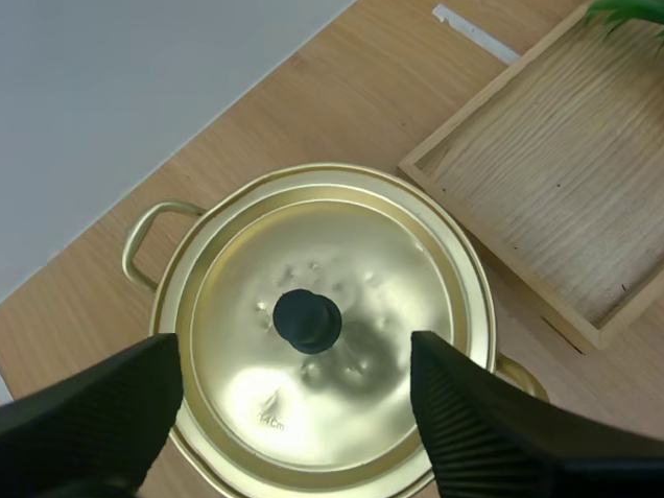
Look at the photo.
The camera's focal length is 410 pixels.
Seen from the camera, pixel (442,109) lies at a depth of 299 mm.
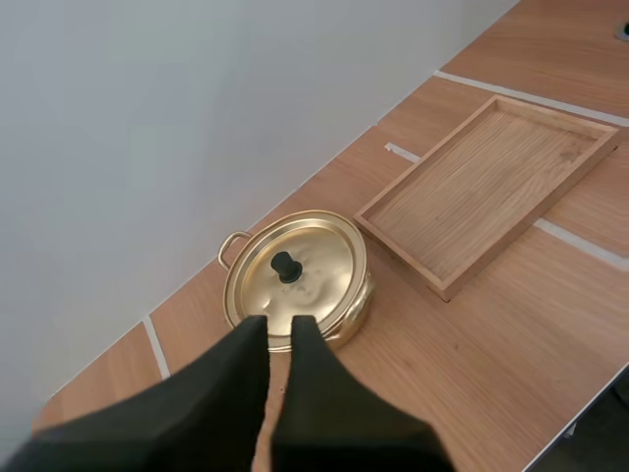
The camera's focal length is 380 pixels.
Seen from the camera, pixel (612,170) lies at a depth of 436 mm.
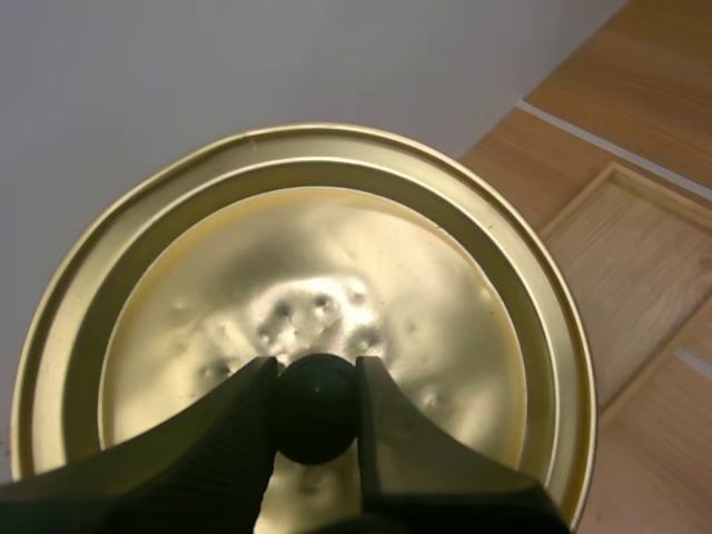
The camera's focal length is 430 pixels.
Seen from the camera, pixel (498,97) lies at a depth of 529 mm.
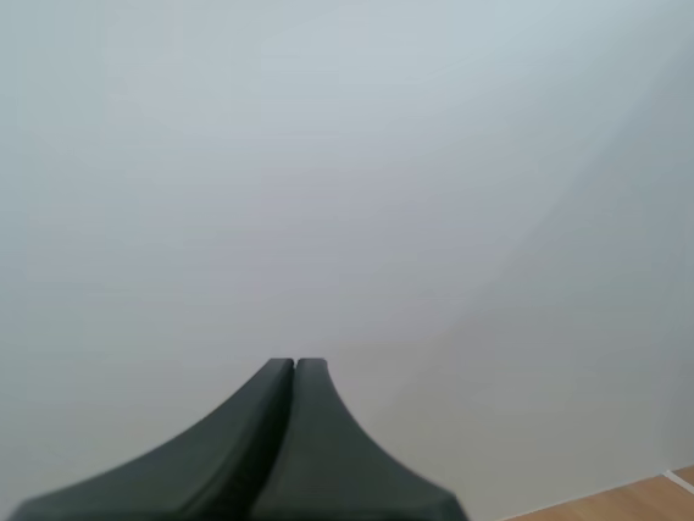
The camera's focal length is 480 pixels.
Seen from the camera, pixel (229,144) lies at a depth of 475 mm.
